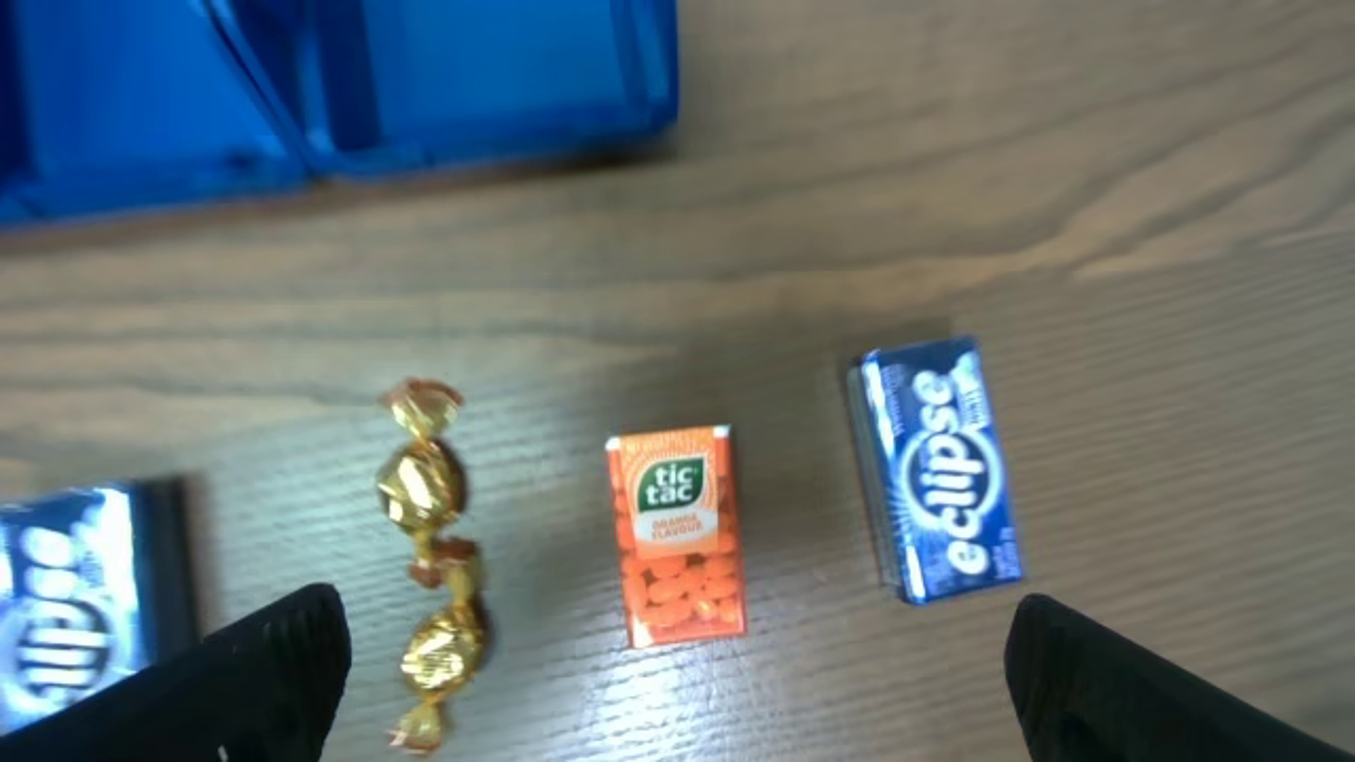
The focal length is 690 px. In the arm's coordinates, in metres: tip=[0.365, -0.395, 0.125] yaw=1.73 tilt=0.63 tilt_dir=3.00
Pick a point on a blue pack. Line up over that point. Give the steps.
Blue pack: pixel (938, 502)
Spot straight below the gripper: (606, 542)
Offset right in the picture ≈ 0.100 m
Offset up in the picture ≈ 0.014 m
Picture right, in the arm's axes = (cos(yaw), sin(yaw)) = (cos(1.73), sin(1.73)) = (-0.159, 0.987)
Picture up, in the arm's axes = (-sin(yaw), cos(yaw)) = (-0.987, -0.159)
Move = offset right × picture right + offset up × picture up = 0.100 × (-0.159, 0.987) + 0.014 × (-0.987, -0.159) = (-0.030, 0.096) m
New position = tip + move = (0.365, -0.395) + (-0.030, 0.096) = (0.335, -0.299) m
Distance to move = √((-0.030)² + 0.096²) = 0.101 m
Lined up to begin with (within 0.02 m)? 0.101 ≥ 0.02, so no
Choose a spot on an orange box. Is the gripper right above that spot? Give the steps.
Orange box: pixel (678, 536)
Spot straight below the gripper: (606, 542)
Offset right in the picture ≈ 0.021 m
Offset up in the picture ≈ 0.004 m
Picture right, in the arm's axes = (cos(yaw), sin(yaw)) = (cos(1.73), sin(1.73)) = (-0.159, 0.987)
Picture up, in the arm's axes = (-sin(yaw), cos(yaw)) = (-0.987, -0.159)
Move = offset right × picture right + offset up × picture up = 0.021 × (-0.159, 0.987) + 0.004 × (-0.987, -0.159) = (-0.007, 0.020) m
New position = tip + move = (0.365, -0.395) + (-0.007, 0.020) = (0.358, -0.375) m
Distance to move = √((-0.007)² + 0.020²) = 0.021 m
Lined up (within 0.02 m)? 0.021 ≥ 0.02, so no
